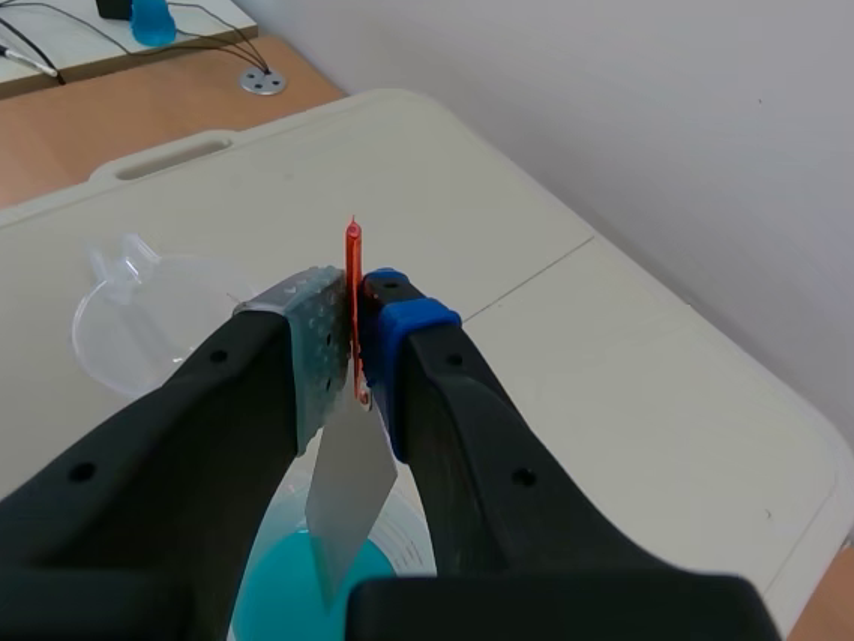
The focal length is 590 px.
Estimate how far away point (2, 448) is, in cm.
33.5
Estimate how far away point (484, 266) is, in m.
0.495
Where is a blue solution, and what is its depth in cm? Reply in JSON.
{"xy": [153, 26], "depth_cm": 94.6}
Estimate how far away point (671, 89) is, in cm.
58.0
